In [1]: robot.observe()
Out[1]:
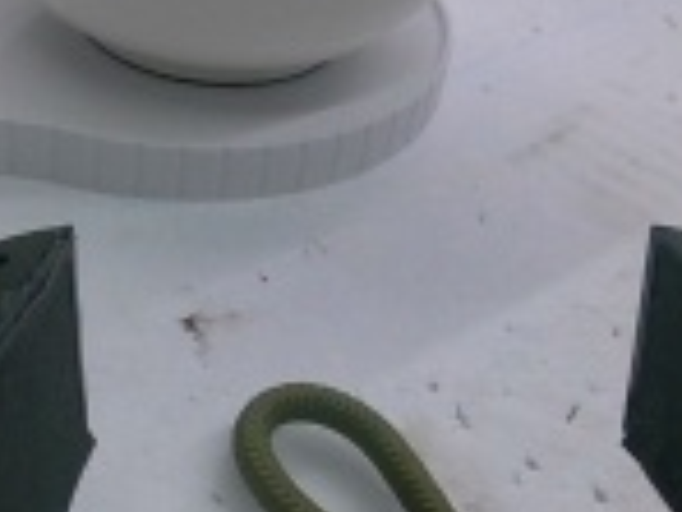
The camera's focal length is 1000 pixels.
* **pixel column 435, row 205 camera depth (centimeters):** 26.0
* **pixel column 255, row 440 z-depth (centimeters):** 17.7
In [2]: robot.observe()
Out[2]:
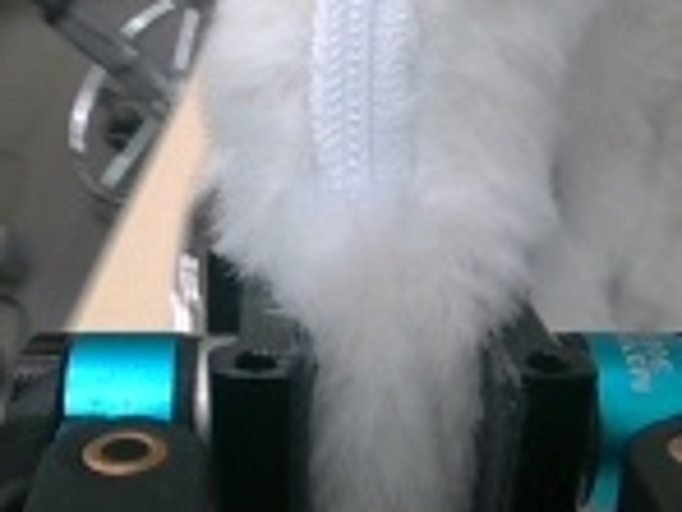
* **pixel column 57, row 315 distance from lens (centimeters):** 140.7
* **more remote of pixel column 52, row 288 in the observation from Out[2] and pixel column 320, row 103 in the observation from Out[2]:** pixel column 52, row 288 in the observation from Out[2]
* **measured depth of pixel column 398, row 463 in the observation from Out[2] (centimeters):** 9.0
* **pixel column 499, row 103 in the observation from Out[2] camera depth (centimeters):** 9.6
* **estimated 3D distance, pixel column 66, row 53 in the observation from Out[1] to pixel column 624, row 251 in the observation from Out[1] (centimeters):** 15.2
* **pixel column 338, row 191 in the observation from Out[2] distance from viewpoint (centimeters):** 9.4
